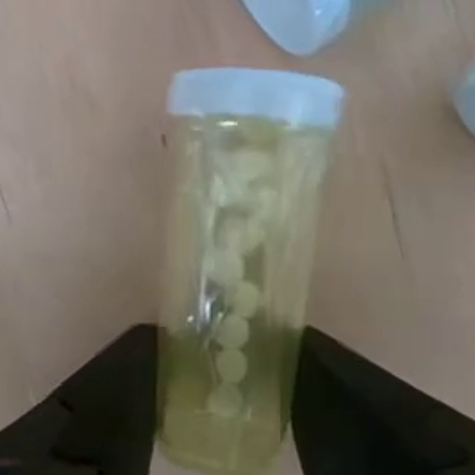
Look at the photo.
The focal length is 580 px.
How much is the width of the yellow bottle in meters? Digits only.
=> 0.023
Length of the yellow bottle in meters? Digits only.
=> 0.063
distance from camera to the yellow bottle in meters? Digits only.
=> 0.089
